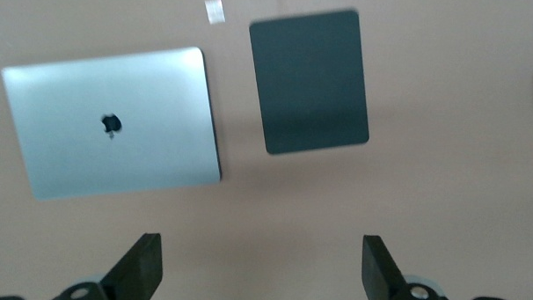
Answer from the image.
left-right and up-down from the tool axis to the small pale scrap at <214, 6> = 92 mm to the left and 188 mm up
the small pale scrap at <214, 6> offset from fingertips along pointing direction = 347 mm
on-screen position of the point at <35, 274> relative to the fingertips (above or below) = below
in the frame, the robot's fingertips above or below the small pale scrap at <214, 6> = below
